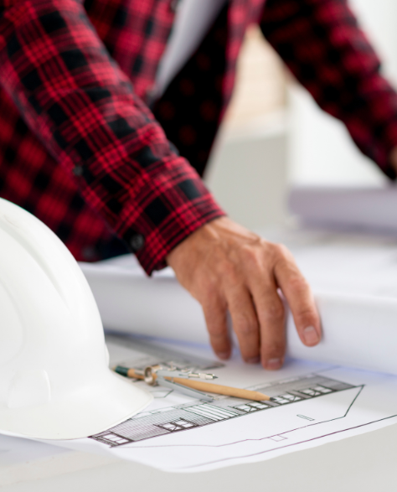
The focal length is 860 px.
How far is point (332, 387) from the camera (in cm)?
80.8
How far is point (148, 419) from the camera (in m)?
0.741
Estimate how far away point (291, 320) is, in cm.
84.9
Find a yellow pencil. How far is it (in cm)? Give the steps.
Location: (200, 385)
Opposite edges: (115, 369), (270, 399)
Span in the image = sqrt((270 - 115)**2 + (399 - 369)**2) = 158 px
Real span ~ 14.5 cm
Distance from the camera = focal length * real span / span in the image = 860 * 14.5 / 158 = 78.9 cm
